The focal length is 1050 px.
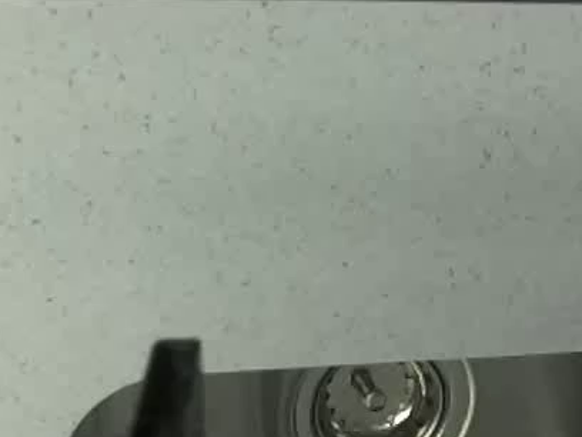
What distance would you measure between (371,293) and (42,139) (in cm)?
14.8

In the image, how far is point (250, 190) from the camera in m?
0.41

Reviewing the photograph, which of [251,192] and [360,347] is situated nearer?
[251,192]

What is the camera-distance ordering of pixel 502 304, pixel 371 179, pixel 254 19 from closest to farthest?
pixel 254 19 → pixel 371 179 → pixel 502 304

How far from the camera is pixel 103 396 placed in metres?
0.43

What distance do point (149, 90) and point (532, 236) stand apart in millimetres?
173

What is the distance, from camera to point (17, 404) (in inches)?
16.53

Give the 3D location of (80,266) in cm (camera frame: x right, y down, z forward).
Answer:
(-8.2, 1.9, 40.8)

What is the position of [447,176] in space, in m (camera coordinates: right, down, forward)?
(0.064, -0.017, 0.428)

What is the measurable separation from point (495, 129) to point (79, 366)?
0.636ft

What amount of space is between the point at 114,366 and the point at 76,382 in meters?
0.02

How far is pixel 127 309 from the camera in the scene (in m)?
0.42

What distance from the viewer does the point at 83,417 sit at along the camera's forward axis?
42.8 cm

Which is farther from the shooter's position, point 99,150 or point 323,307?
point 323,307

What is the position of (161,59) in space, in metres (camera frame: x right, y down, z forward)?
(-0.048, -0.059, 0.391)

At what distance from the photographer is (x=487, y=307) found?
45.0cm

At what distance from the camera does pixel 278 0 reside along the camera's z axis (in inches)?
15.53

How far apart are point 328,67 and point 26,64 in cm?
11.3

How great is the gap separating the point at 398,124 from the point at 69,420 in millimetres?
180

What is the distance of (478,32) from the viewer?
0.41 meters

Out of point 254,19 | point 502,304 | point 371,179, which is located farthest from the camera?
point 502,304

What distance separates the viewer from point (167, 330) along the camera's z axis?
42.4 cm

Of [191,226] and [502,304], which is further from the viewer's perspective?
[502,304]
